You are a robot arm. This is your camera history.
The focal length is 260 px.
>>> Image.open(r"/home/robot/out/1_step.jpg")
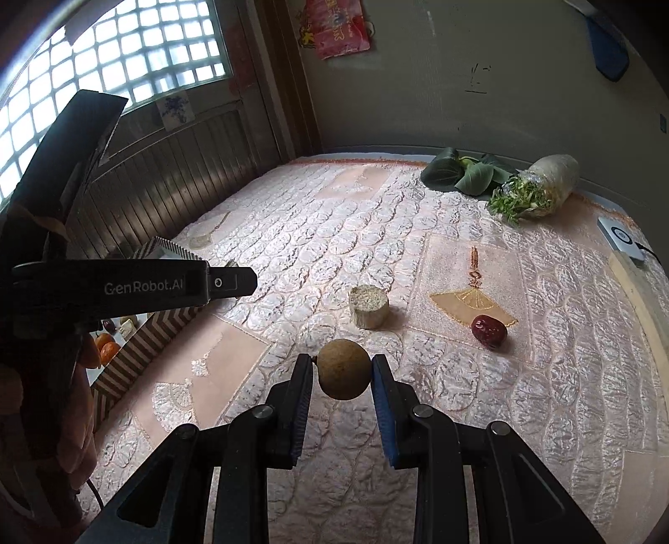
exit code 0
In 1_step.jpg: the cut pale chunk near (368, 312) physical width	3 cm.
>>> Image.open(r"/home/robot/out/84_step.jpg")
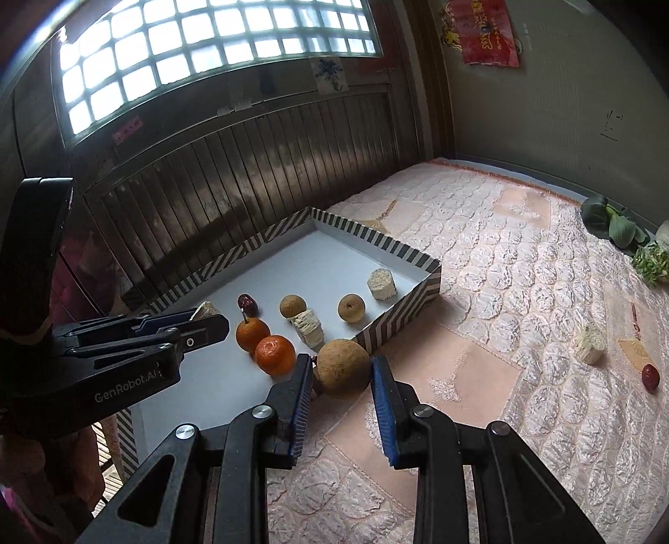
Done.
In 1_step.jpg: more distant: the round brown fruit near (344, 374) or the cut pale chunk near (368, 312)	The cut pale chunk.
